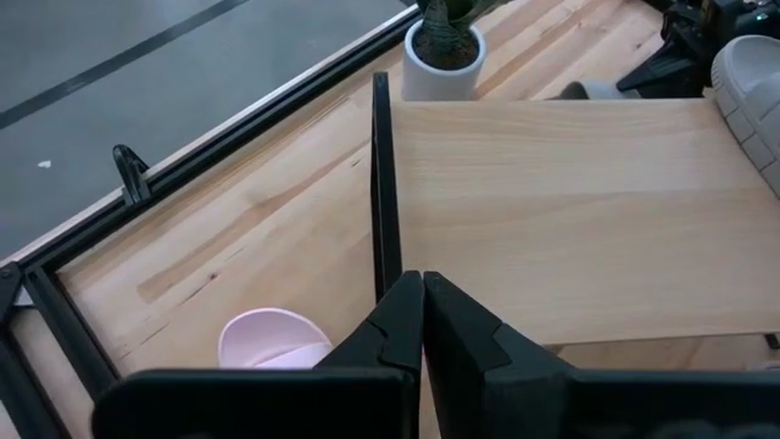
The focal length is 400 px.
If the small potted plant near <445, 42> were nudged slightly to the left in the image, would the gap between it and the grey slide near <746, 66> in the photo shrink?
No.
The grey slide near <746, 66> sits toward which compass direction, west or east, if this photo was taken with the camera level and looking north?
East.
